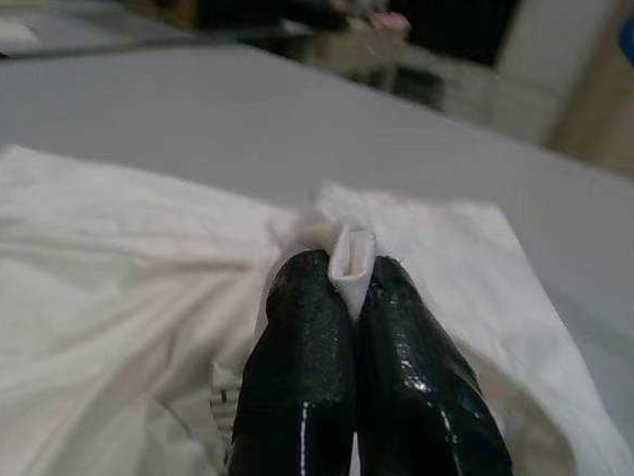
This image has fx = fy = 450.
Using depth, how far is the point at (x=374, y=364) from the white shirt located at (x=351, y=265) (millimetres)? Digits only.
20
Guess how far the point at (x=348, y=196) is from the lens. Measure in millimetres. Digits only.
401
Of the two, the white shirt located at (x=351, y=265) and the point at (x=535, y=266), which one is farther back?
point at (x=535, y=266)
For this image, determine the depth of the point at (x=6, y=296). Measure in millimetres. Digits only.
239
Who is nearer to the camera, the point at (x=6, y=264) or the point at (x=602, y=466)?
point at (x=602, y=466)
